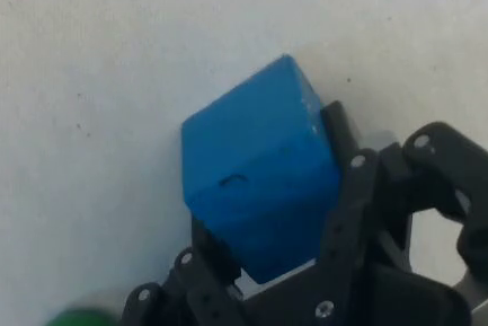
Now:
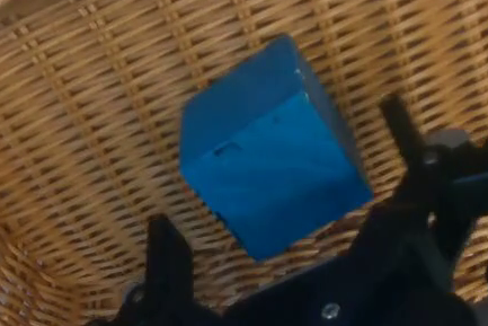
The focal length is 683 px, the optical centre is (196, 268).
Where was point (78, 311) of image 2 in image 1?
out of view
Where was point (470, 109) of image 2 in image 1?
out of view
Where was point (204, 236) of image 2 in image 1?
out of view
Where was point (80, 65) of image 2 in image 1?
out of view
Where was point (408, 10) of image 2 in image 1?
out of view
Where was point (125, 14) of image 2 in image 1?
out of view
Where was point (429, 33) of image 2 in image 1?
out of view
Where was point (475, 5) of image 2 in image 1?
out of view
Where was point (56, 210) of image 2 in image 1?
out of view
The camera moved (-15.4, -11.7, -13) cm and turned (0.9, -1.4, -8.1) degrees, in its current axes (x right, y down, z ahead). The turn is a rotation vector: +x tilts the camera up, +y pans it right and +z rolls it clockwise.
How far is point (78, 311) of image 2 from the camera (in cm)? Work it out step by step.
In image 1: out of view, so can't triangulate
Depth ≈ 33.8 cm
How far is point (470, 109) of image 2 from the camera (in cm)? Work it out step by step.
In image 1: out of view, so can't triangulate
Depth ≈ 27.4 cm
